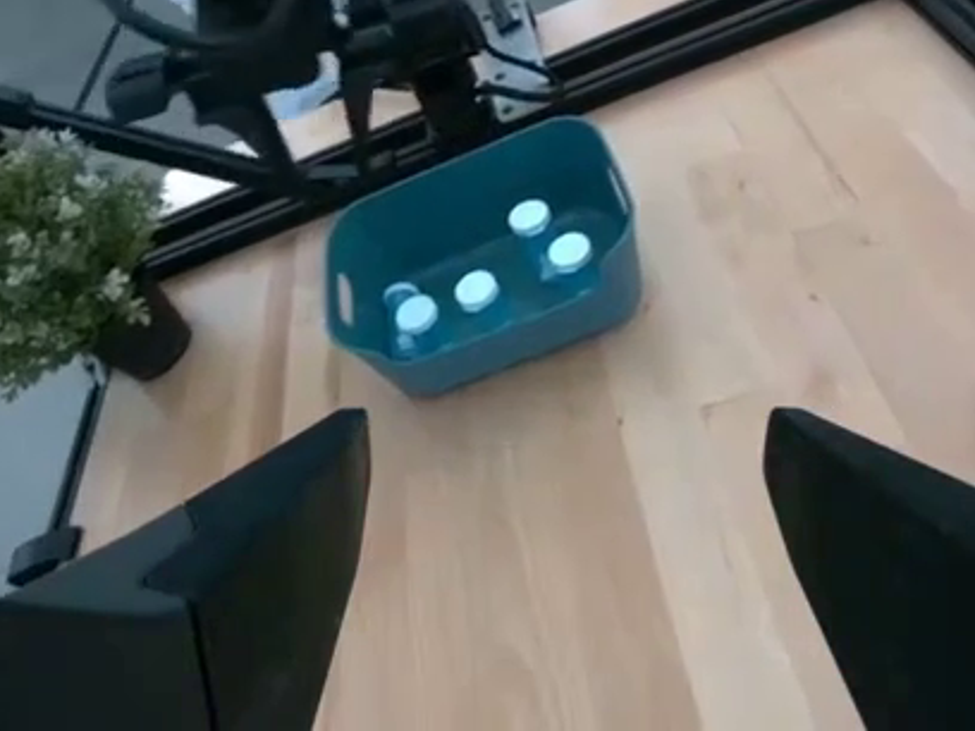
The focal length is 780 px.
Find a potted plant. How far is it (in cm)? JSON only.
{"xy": [34, 292], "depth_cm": 51.2}
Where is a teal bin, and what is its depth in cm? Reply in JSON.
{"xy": [421, 232], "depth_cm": 57.3}
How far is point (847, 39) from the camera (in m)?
0.59
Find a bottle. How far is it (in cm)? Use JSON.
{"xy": [417, 316], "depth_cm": 48.4}
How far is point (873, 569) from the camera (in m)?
0.08
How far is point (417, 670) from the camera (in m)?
0.41
